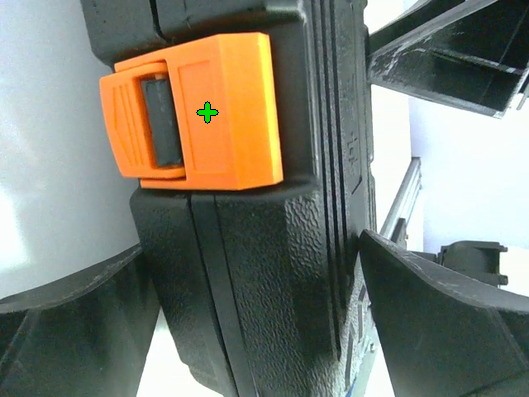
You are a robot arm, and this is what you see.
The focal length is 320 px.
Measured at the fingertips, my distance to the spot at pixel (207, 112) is 7.6 centimetres.
